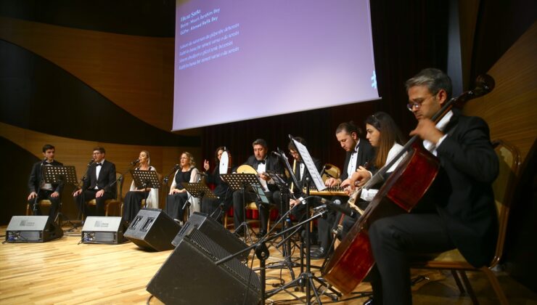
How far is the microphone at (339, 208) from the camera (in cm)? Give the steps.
Edge pixels: (313, 198), (359, 214)
True span parallel to the image plane ≈ 21.6 cm
Apparent span = √((359 − 313)² + (214 − 198)²) = 49 px
Focal length ≈ 360 px
Depth = focal length × true span ÷ apparent span = 360 × 21.6 ÷ 49 = 158.7 cm
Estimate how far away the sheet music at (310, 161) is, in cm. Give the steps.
Edge pixels: (294, 138), (321, 191)
True span parallel to the image plane ≈ 39.3 cm
Apparent span = √((321 − 294)² + (191 − 138)²) = 59 px
Depth = focal length × true span ÷ apparent span = 360 × 39.3 ÷ 59 = 239.8 cm
